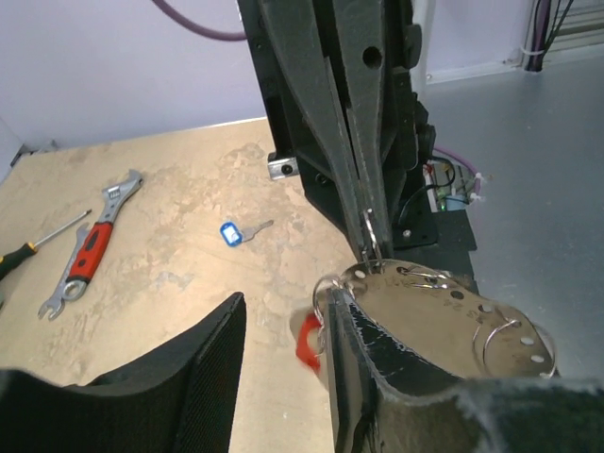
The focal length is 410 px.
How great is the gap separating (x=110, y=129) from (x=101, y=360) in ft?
1.795

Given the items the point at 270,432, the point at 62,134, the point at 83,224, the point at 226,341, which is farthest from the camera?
the point at 62,134

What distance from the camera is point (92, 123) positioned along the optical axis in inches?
33.58

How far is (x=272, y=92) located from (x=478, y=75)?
63.2cm

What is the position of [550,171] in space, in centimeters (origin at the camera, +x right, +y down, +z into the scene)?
(33.0, -7.3, 52.9)

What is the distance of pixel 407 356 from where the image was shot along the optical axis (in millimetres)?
90

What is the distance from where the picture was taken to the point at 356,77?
0.527ft

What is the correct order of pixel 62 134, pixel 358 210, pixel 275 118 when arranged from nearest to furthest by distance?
pixel 358 210 → pixel 275 118 → pixel 62 134

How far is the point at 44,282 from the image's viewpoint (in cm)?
59.8

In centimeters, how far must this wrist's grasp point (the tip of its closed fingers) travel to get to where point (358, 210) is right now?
4.0

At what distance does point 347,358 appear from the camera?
0.328 feet

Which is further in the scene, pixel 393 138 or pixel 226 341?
pixel 393 138

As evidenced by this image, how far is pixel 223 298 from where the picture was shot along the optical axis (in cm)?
51.3

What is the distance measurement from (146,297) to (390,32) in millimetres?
472

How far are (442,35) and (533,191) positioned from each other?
330mm

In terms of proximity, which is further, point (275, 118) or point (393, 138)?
point (275, 118)

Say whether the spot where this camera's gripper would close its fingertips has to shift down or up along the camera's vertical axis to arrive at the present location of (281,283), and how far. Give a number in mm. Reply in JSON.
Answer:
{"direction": "down", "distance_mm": 46}

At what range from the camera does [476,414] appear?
0.035 metres

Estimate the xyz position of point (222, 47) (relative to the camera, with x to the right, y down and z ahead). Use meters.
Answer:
(-0.139, -0.313, 0.715)

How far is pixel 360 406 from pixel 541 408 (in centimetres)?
5.3

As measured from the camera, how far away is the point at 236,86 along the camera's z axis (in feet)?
2.530

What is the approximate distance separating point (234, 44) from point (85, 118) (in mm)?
368

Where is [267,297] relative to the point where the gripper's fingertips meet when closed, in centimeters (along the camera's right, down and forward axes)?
(-3.8, 6.2, 35.2)

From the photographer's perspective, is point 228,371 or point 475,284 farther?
point 475,284

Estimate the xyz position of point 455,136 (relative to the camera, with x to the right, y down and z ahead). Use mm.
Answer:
(233, -137, 613)

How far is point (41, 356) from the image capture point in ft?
1.685

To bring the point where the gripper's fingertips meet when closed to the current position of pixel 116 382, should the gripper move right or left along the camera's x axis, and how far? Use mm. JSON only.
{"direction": "left", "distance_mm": 29}
